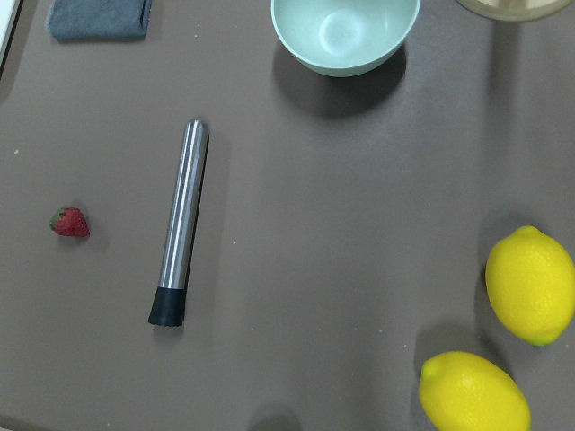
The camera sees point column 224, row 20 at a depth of 455 millimetres.
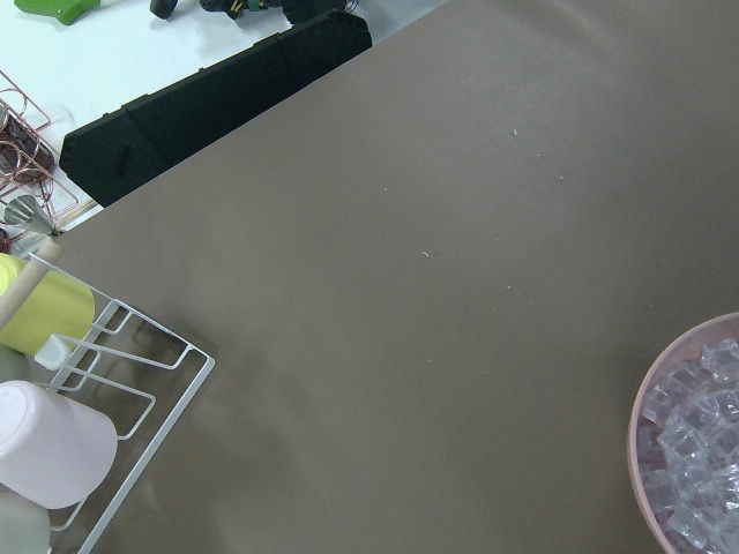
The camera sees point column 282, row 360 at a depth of 500 millimetres.
